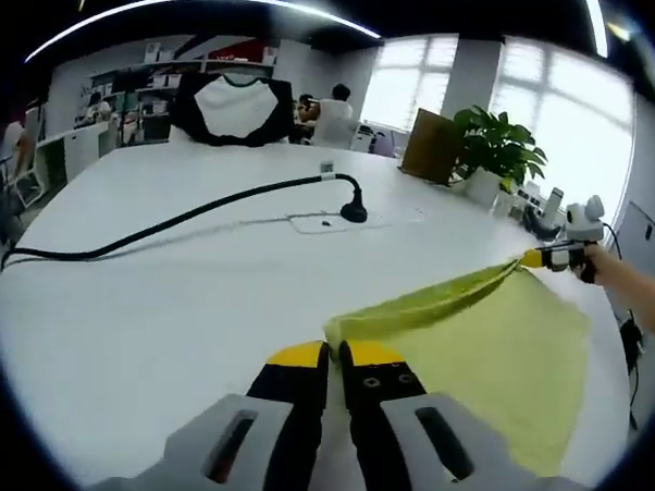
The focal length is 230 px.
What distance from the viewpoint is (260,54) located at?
3234 mm

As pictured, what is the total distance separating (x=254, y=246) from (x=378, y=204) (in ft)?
0.823

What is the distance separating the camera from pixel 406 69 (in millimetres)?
2589

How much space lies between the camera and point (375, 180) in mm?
542

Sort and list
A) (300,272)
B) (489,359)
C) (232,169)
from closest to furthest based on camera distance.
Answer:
(489,359)
(300,272)
(232,169)

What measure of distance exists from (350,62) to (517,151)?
4.728 meters

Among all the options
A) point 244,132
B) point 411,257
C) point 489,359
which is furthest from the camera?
point 244,132

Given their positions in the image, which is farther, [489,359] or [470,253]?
[470,253]

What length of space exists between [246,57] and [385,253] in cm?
497.8

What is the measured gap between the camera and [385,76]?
2986 millimetres

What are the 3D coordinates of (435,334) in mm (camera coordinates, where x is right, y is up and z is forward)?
(78, -66, 145)

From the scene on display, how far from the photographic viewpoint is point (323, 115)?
222.9 cm

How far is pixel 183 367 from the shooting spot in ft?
0.322

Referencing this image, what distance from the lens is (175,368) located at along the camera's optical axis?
0.095 m

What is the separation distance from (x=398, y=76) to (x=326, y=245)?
3.815 m

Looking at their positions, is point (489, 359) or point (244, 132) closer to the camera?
point (489, 359)

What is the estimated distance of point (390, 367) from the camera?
3.17 inches

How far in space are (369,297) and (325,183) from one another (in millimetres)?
293

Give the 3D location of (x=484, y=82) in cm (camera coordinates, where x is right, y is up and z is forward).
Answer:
(174.1, 182.4, 160.2)

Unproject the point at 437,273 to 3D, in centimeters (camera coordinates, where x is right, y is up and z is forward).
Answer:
(12.4, -3.3, 23.6)

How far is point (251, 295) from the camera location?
160mm

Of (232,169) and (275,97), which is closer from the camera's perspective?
(232,169)

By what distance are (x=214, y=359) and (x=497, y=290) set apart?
281mm
